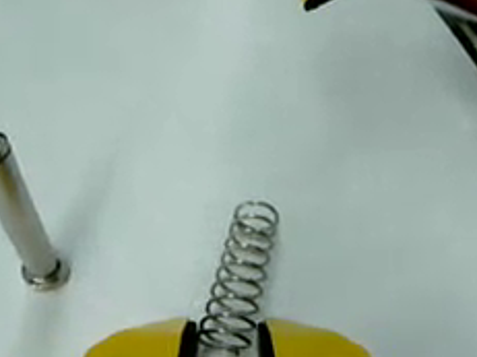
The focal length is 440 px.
Estimate the spring at pixel (228, 327)'s real width, not how big it looks in the image. Answer in millimetres. Reply in plain English.
=> The spring at pixel (228, 327): about 16 mm.
